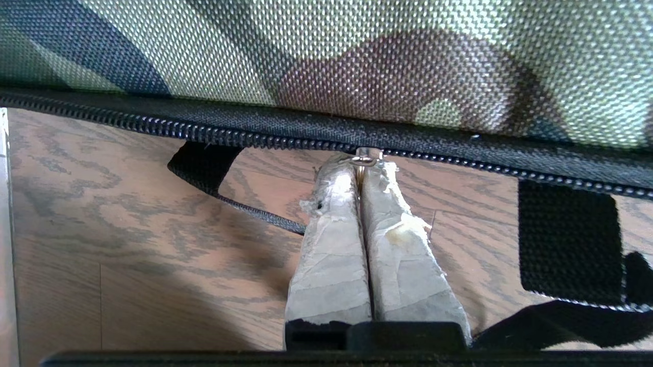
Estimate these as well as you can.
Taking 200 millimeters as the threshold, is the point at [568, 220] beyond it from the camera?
no
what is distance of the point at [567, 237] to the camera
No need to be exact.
approx. 103 millimeters
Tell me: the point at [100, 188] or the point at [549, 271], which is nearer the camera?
the point at [549, 271]
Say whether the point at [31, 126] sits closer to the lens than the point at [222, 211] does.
no
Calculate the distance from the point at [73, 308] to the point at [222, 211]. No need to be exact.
approx. 243 millimeters
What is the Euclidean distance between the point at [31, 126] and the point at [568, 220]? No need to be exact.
approx. 479 millimeters
